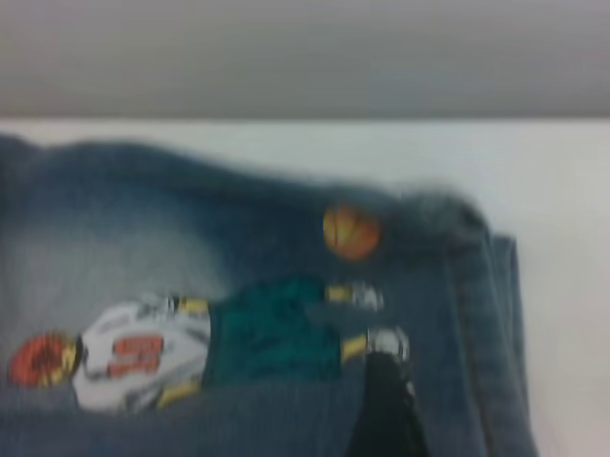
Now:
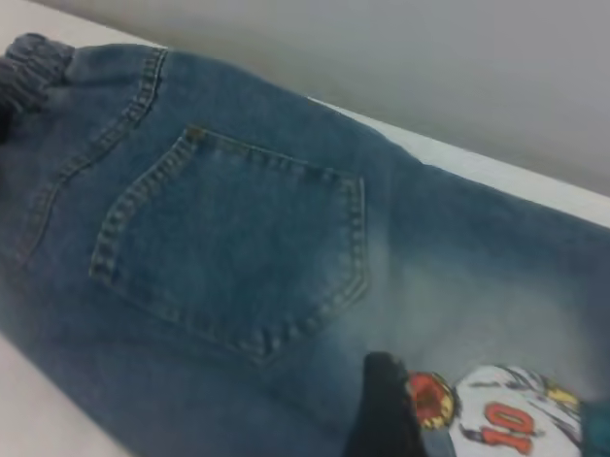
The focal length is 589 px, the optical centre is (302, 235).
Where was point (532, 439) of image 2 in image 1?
[160, 355]
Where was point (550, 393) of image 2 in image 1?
[180, 306]
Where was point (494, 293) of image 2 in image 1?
[120, 234]
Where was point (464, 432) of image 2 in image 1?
[90, 376]
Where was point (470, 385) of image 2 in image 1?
[97, 329]
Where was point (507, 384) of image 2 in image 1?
[137, 314]
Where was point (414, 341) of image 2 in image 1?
[34, 307]
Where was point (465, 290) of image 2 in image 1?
[90, 241]
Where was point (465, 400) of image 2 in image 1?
[91, 344]
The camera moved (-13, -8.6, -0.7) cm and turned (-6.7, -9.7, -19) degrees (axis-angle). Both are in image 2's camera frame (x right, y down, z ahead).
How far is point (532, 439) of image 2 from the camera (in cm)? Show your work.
Same point in image 1: (160, 355)
Lens distortion: small
Corrected for the turn = (160, 355) rotated by (6.7, 9.7, 19) degrees = (243, 249)
Shift in x = 243 - 532 = -289 px
Pixels from centre = 243 - 302 = -59 px
Depth = (focal length · move right - pixels from centre · move ahead) / shift = (589 · (-13) - (-59) · (-0.7)) / (-289) = (-7657 - 41.3) / (-289) = -7698.3 / (-289) = 26.6 cm
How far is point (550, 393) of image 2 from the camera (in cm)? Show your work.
Same point in image 1: (180, 306)
Lens distortion: small
Corrected for the turn = (180, 306) rotated by (6.7, 9.7, 19) degrees = (275, 211)
Shift in x = 275 - 550 = -275 px
Pixels from centre = 275 - 302 = -27 px
Depth = (focal length · move right - pixels from centre · move ahead) / shift = (589 · (-13) - (-27) · (-0.7)) / (-275) = (-7657 - 18.9) / (-275) = -7675.9 / (-275) = 27.9 cm
